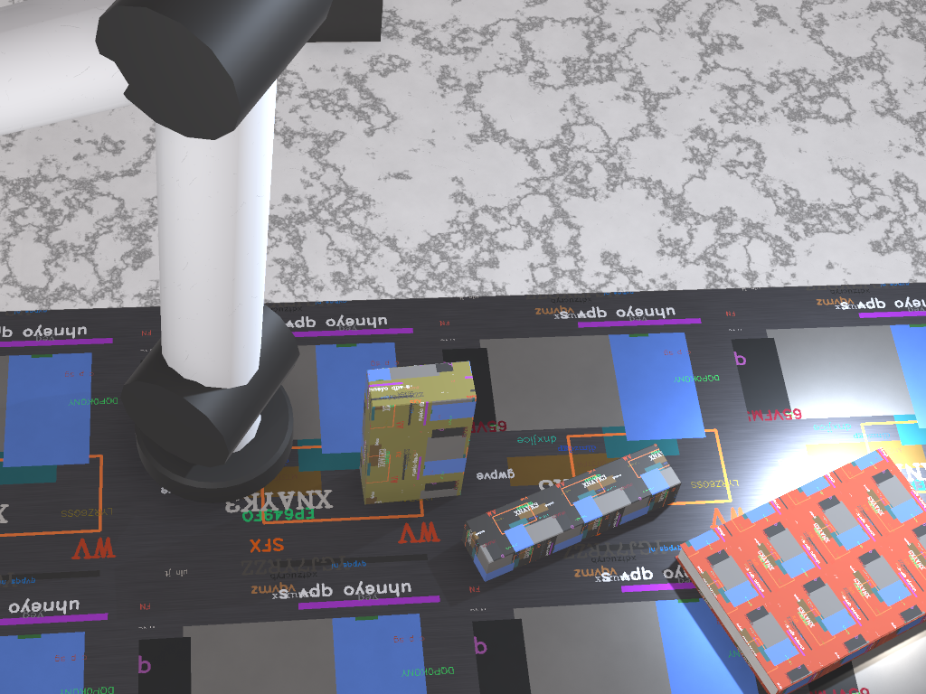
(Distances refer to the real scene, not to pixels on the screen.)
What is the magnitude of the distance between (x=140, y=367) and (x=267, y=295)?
3.492ft

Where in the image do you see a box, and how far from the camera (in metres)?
(570,511), 1.547 metres

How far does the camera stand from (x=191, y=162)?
1204mm

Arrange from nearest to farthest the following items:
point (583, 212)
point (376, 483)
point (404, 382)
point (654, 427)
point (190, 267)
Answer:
point (190, 267) → point (404, 382) → point (376, 483) → point (654, 427) → point (583, 212)

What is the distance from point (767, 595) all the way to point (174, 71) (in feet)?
2.431

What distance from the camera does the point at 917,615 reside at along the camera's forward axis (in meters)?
1.532

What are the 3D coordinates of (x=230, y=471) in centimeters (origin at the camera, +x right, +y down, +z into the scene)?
(-20.9, 11.1, 154.4)

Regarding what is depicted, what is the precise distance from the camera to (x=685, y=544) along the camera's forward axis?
5.096ft

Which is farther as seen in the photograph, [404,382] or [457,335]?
[457,335]

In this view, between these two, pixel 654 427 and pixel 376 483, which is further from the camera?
pixel 654 427

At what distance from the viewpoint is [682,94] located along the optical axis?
2.835 metres

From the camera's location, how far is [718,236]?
2.673 m

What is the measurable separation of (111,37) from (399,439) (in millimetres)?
502

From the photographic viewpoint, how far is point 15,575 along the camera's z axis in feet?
4.946

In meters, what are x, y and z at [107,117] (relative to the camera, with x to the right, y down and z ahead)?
(-0.559, -0.361, 2.705)

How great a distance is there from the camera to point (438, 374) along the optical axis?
4.793 ft

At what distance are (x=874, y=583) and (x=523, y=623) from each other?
319 millimetres

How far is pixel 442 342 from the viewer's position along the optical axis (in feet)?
5.526
